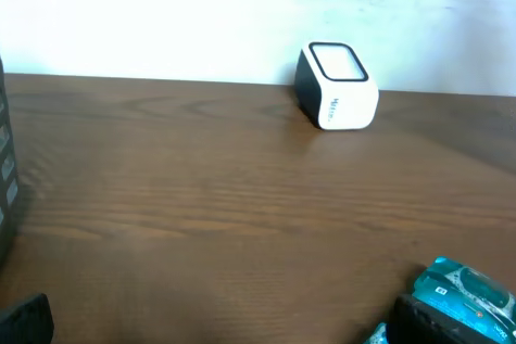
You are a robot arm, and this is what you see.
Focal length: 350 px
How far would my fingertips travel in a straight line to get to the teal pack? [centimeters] 18.7 cm
